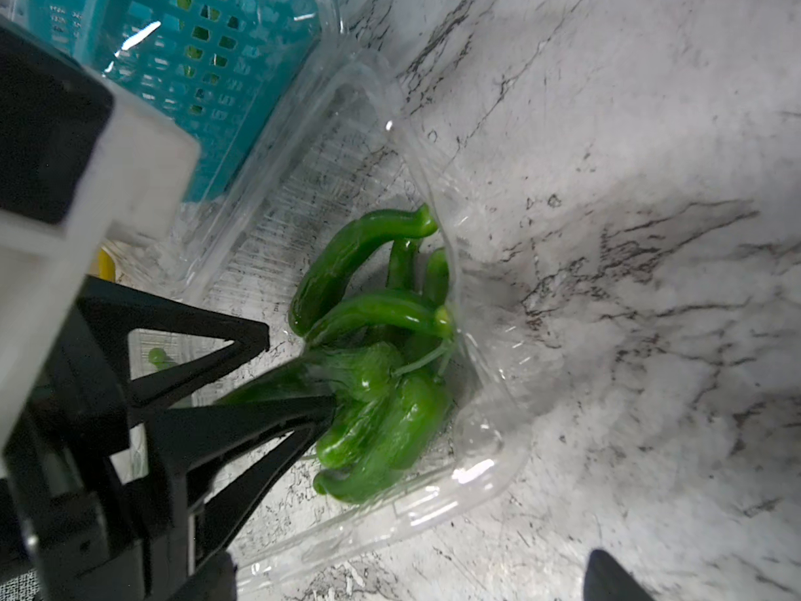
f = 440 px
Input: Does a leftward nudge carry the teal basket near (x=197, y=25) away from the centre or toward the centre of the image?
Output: Away from the centre.
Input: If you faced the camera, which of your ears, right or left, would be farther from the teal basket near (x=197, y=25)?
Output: Left.
